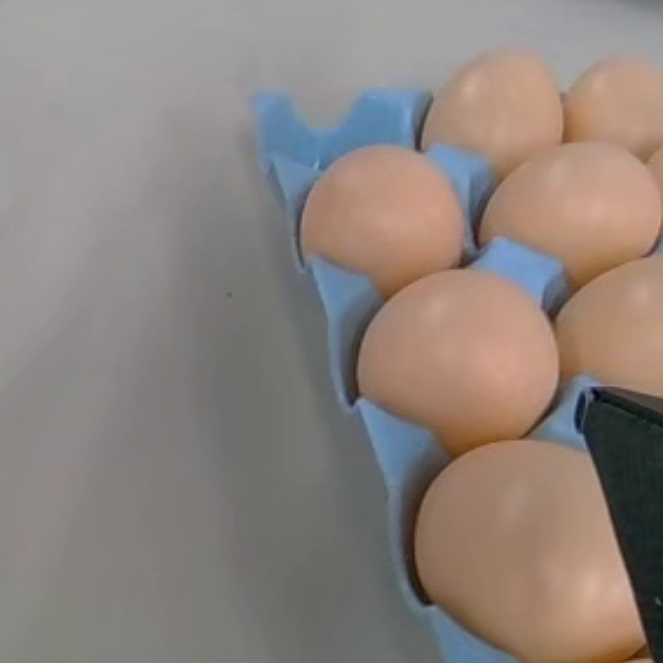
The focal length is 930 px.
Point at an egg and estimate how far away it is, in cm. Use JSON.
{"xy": [455, 354], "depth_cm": 18.1}
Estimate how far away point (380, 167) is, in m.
0.22
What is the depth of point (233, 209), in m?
0.29
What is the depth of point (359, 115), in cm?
27.7
